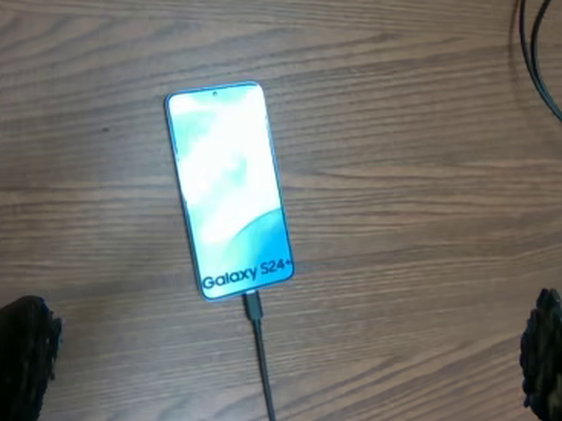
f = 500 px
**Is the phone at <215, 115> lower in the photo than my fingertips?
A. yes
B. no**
B. no

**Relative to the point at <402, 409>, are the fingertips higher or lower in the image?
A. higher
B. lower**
A. higher

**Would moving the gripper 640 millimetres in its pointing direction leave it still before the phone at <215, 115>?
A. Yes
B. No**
B. No

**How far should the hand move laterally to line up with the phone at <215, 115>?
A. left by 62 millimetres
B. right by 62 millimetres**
A. left by 62 millimetres

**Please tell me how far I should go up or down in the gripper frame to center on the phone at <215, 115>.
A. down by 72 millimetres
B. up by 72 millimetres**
A. down by 72 millimetres

